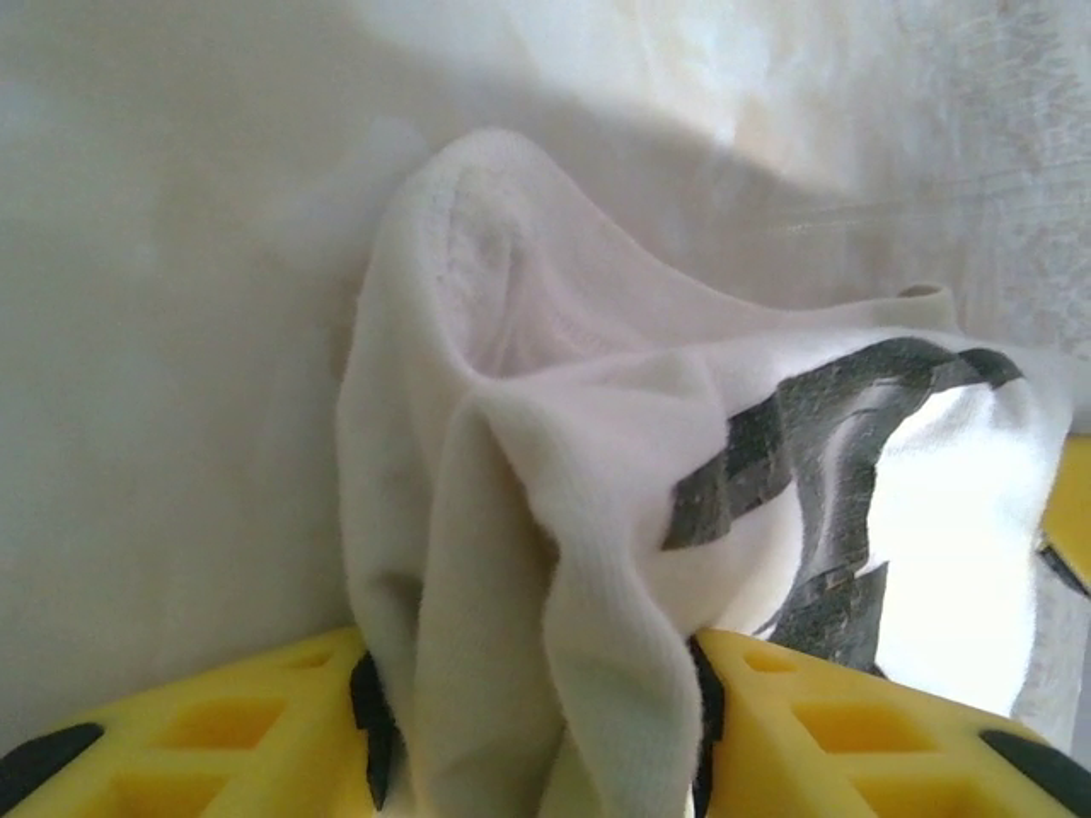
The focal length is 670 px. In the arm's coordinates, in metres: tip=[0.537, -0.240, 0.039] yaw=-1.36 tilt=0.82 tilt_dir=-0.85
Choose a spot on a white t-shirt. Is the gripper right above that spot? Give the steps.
White t-shirt: at (513, 513)
Spot straight below the gripper: (467, 623)
Offset right in the image: about -0.017 m (as if seen from straight overhead; perspective puts the point's pixel right of the landing spot)
Offset up in the image: about 0.026 m
Image right, in the arm's axes = (cos(yaw), sin(yaw)) = (cos(-1.36), sin(-1.36)) = (0.209, -0.978)
Image up, in the arm's axes = (-sin(yaw), cos(yaw)) = (0.978, 0.209)
Move = offset right * image right + offset up * image up = -0.017 * (0.209, -0.978) + 0.026 * (0.978, 0.209) = (0.022, 0.022) m
New position = tip + move = (0.537, -0.240) + (0.022, 0.022) = (0.559, -0.218) m
Length of the move = sqrt(0.022^2 + 0.022^2) = 0.031 m
Lined up (within 0.02 m)? 0.031 >= 0.02, so no
